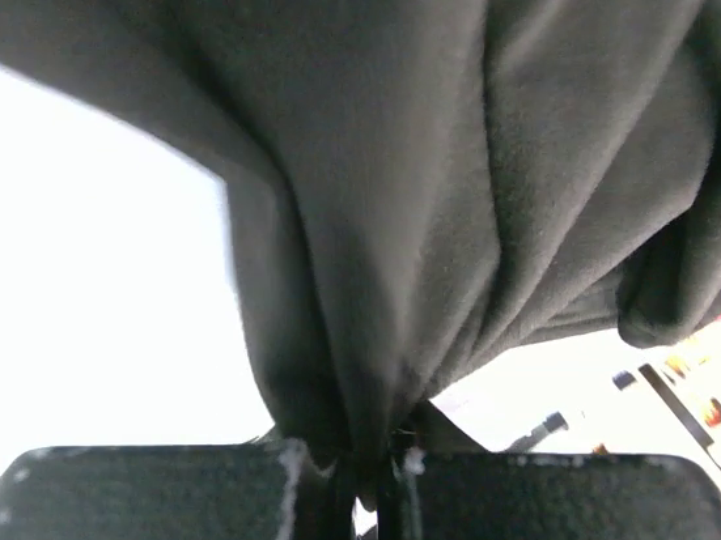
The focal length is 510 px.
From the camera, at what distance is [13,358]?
0.317ft

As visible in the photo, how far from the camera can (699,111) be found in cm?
13.5

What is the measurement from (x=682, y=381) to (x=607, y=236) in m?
4.005

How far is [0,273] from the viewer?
3.15 inches

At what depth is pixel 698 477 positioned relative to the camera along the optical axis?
0.032 metres

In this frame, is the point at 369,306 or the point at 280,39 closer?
the point at 280,39

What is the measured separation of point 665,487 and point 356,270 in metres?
0.070

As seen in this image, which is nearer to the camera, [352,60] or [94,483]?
[94,483]

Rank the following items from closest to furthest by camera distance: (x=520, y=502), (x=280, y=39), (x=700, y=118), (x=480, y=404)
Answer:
(x=520, y=502)
(x=280, y=39)
(x=700, y=118)
(x=480, y=404)

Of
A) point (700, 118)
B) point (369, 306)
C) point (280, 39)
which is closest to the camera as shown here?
point (280, 39)

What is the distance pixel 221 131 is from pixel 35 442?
9.5 cm

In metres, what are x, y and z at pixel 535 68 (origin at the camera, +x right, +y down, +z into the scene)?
(0.035, -0.041, 0.103)

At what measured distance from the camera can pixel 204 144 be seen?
0.080 metres

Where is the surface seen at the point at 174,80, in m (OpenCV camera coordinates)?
(-0.027, -0.028, 0.076)

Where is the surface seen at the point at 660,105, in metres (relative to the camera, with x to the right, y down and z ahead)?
(0.078, -0.043, 0.131)

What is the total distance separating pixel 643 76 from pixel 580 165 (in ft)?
0.076

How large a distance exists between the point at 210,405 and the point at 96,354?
54 millimetres

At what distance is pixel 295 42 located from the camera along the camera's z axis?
0.077m

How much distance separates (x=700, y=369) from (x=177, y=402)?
398.8cm

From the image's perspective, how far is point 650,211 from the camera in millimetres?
143

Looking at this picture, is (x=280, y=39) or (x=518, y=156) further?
(x=518, y=156)

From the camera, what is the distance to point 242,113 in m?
0.082

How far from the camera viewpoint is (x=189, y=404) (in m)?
0.148
